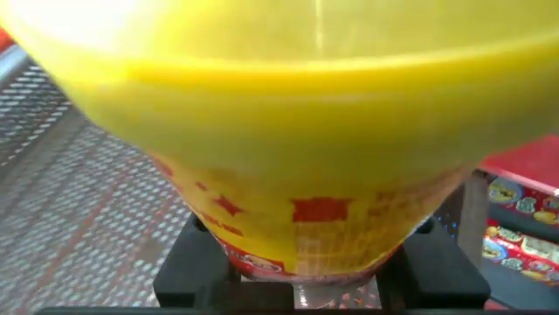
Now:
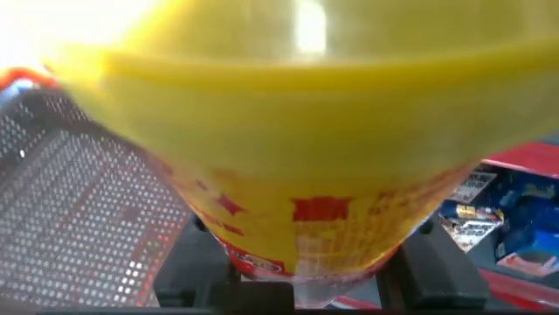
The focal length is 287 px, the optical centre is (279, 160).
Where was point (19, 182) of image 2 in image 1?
[27, 177]
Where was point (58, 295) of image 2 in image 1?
out of view
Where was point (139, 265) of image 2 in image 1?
out of view
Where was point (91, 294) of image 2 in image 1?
out of view
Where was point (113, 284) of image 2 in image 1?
out of view
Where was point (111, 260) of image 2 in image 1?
out of view
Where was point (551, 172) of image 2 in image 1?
out of view
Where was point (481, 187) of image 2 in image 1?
out of view
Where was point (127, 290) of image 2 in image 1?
out of view
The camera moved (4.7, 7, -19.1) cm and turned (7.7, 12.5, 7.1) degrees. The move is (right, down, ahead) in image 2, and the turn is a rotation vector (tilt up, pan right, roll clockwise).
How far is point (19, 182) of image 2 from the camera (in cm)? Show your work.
Match in image 1: (27, 177)
Lens distortion: small
Corrected for the turn = (27, 177) rotated by (-7.7, -12.5, -7.1) degrees = (-115, 272)
Shift in x = -115 - 19 = -134 px
Pixels from centre = -115 - 279 = -394 px
Depth = (focal length * move right - pixels from centre * move ahead) / shift = (287 * 4.7 - (-394) * (-19.1)) / (-134) = (1348.9 - 7525.4) / (-134) = -6176.5 / (-134) = 46.1 cm
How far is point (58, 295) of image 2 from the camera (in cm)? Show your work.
Match in image 1: out of view, so can't triangulate
Depth: about 36.7 cm
